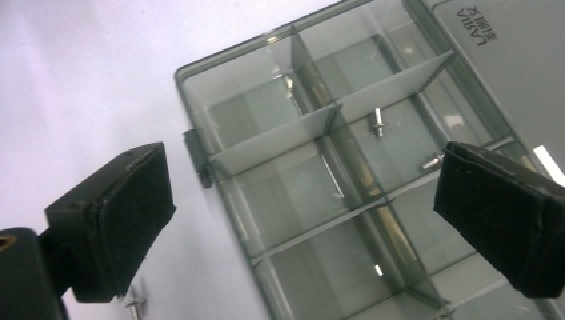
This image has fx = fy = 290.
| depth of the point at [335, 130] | 154 millimeters |
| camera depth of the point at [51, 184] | 178 millimeters |
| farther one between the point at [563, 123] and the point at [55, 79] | the point at [55, 79] |
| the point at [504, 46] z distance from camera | 166 millimeters |
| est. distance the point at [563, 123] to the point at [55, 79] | 317 millimeters |
